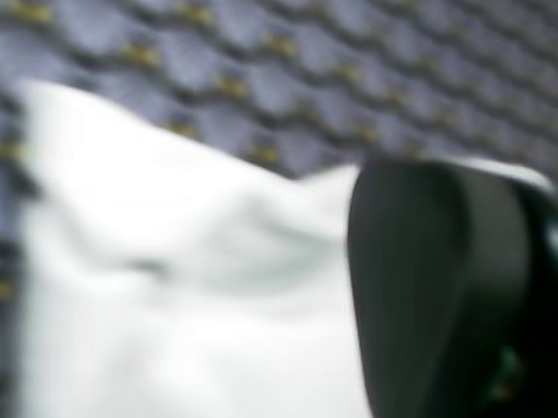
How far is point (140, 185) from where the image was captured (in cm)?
19.5

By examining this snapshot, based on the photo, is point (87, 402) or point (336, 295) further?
point (336, 295)

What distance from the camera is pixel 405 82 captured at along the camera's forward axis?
0.324 m

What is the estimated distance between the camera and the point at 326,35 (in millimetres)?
282

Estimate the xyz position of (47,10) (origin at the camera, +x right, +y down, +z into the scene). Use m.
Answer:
(-0.067, -0.058, 0.190)

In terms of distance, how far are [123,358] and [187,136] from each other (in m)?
0.081

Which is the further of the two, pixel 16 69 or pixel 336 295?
pixel 336 295

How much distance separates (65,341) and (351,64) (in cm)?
17.3

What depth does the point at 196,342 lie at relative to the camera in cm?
21.2

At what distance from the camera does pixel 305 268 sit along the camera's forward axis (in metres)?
0.243

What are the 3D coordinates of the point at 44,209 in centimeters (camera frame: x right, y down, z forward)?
(-6.5, 0.0, 17.9)

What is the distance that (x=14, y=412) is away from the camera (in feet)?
0.592

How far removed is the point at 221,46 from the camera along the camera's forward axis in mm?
241

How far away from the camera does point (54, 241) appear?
181 mm

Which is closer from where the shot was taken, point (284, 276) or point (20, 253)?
point (20, 253)

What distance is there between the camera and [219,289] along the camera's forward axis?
0.219 meters

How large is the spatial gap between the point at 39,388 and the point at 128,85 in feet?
0.322

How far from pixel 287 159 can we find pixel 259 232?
0.050 m

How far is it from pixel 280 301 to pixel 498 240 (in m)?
0.163

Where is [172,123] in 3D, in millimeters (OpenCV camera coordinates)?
(-36, -29, 228)
